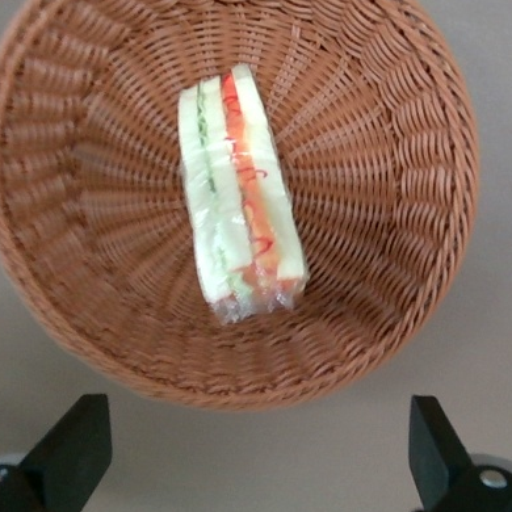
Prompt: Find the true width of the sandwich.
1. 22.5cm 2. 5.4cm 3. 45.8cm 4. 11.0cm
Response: 2

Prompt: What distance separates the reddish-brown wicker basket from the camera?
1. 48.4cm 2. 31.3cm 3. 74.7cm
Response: 2

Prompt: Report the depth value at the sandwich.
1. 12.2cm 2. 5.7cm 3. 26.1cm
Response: 3

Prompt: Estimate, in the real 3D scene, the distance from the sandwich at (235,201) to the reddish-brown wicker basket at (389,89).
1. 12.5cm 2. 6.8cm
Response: 1

